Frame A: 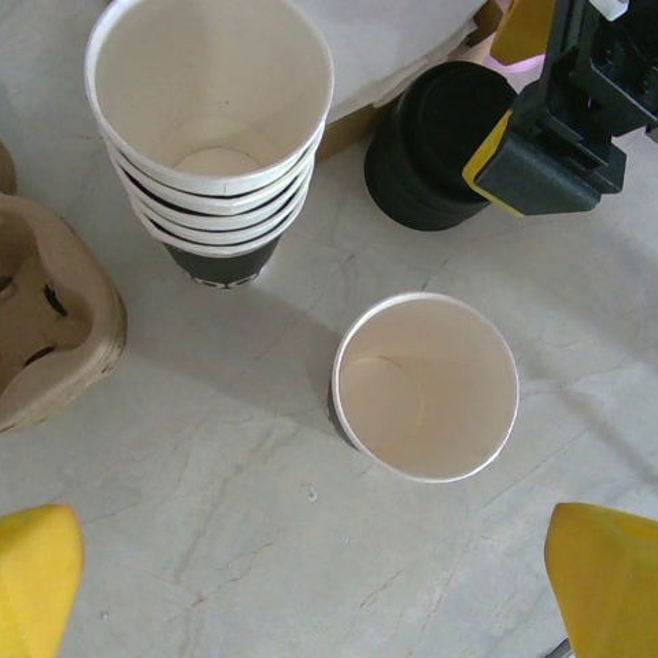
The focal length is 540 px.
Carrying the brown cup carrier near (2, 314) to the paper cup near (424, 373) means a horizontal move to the right in the frame.
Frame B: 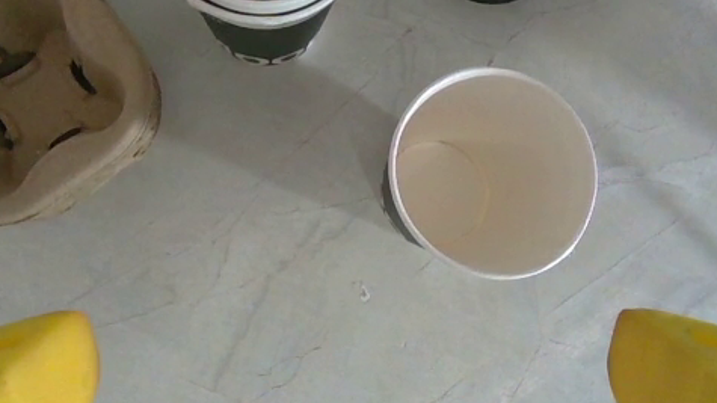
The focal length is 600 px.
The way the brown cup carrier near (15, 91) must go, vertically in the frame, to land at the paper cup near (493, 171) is down.
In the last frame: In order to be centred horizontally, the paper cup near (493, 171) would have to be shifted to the left.
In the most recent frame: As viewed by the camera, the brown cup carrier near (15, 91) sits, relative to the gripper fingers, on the left.
